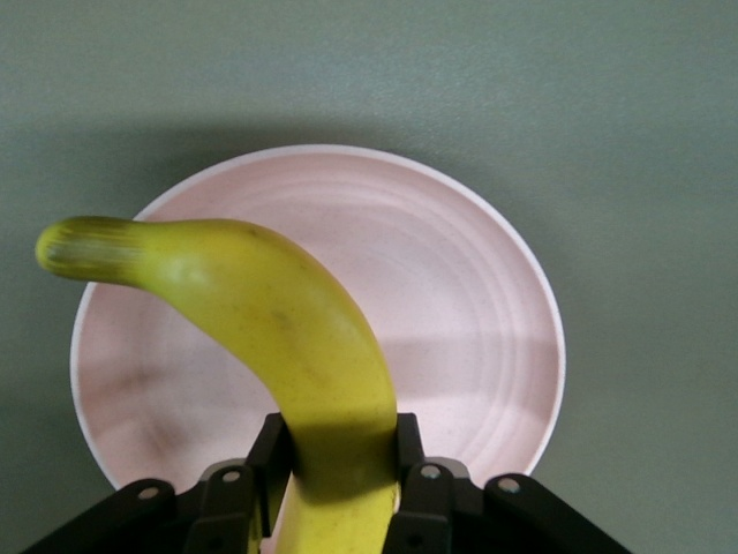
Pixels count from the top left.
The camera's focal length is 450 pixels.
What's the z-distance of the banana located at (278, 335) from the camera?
Approximately 5 in.

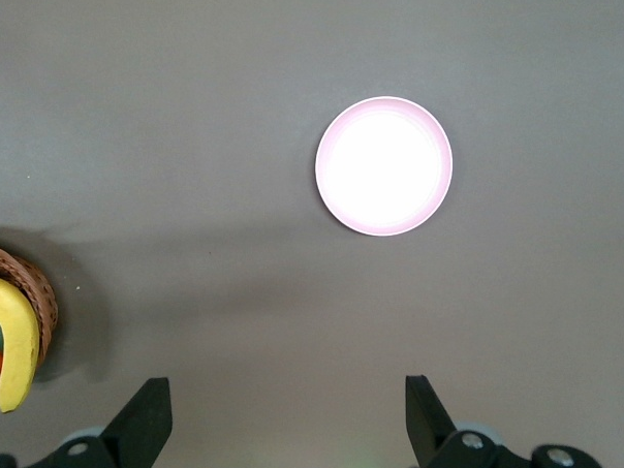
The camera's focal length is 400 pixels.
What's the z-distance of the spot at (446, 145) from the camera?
Approximately 23 in.

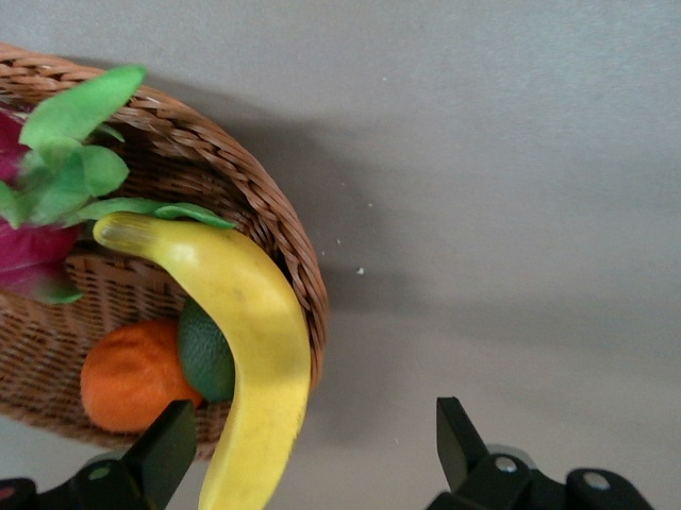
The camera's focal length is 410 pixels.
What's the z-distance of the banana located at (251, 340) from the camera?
Approximately 7 in.

